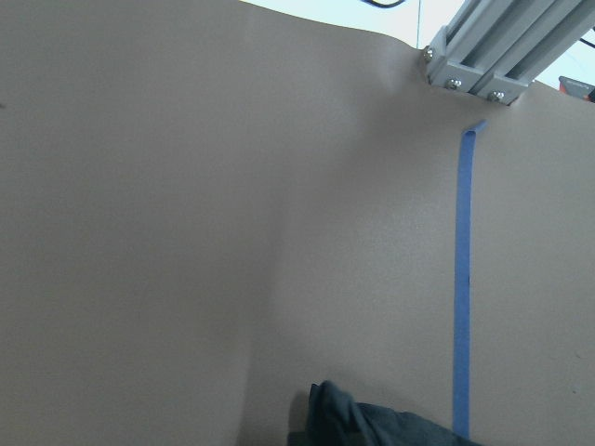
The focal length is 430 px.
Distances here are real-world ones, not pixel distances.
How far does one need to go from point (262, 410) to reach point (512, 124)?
0.836ft

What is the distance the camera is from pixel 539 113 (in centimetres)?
31.7

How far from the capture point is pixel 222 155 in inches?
10.01

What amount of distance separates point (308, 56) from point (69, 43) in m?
0.147

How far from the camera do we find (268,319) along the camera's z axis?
0.230 meters

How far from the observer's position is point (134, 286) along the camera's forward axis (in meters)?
0.221

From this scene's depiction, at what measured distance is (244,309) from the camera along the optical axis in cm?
22.9

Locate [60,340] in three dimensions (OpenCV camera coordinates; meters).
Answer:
(-0.113, 0.055, 0.206)

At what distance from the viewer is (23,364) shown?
200mm

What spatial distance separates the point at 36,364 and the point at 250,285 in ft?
0.350

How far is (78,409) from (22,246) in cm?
8.5

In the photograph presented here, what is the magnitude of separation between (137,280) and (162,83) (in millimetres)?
121

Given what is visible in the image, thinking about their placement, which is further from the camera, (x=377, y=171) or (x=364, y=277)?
(x=377, y=171)

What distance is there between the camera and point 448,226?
0.890ft

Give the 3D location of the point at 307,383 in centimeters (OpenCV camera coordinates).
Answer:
(0.5, 8.2, 22.4)

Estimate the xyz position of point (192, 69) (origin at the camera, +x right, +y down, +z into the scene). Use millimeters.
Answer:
(-65, -97, 269)

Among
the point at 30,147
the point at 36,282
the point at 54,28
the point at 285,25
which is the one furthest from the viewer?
the point at 285,25

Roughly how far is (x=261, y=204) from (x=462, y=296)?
0.131 meters

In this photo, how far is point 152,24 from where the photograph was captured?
27.3 cm

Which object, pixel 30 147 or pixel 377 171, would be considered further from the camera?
pixel 377 171

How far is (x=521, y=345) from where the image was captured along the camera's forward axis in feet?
0.842

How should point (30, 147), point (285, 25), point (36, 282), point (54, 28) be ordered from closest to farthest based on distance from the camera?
point (36, 282), point (30, 147), point (54, 28), point (285, 25)
